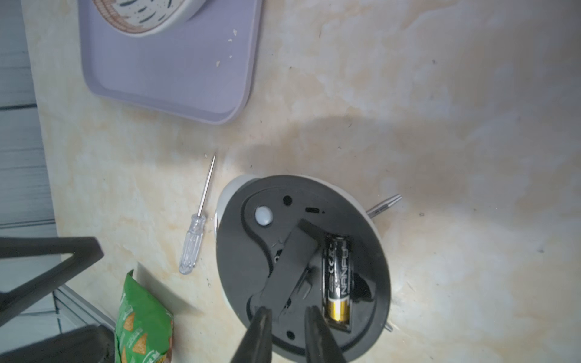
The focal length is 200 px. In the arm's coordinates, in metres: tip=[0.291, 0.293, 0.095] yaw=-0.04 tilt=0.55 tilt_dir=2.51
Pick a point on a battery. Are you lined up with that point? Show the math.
Battery: pixel (338, 276)
Spot straight below the gripper: (311, 277)
Offset right in the picture ≈ 0.016 m
Offset up in the picture ≈ 0.005 m
Picture right, in the arm's axes = (cos(yaw), sin(yaw)) = (cos(-0.04), sin(-0.04)) = (0.999, -0.040)
Picture up, in the arm's axes = (-sin(yaw), cos(yaw)) = (0.040, 0.999)
Move = offset right × picture right + offset up × picture up = 0.016 × (0.999, -0.040) + 0.005 × (0.040, 0.999) = (0.016, 0.004) m
New position = tip + move = (0.291, 0.293) + (0.016, 0.004) = (0.307, 0.297) m
Distance to move = √(0.016² + 0.004²) = 0.016 m
Lined up (within 0.02 m)? 0.016 < 0.02, so yes
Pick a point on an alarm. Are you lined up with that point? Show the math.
Alarm: pixel (238, 267)
Spot straight below the gripper: (311, 277)
Offset right in the picture ≈ -0.051 m
Offset up in the picture ≈ -0.005 m, after correcting for the viewing angle (in raw pixels, the point is above the landing spot)
Picture right, in the arm's axes = (cos(yaw), sin(yaw)) = (cos(-0.04), sin(-0.04)) = (0.999, -0.040)
Picture up, in the arm's axes = (-sin(yaw), cos(yaw)) = (0.040, 0.999)
Move = offset right × picture right + offset up × picture up = -0.051 × (0.999, -0.040) + (-0.005) × (0.040, 0.999) = (-0.051, -0.003) m
New position = tip + move = (0.291, 0.293) + (-0.051, -0.003) = (0.240, 0.290) m
Distance to move = √((-0.051)² + (-0.003)²) = 0.051 m
Lined up (within 0.02 m)? 0.051 ≥ 0.02, so no
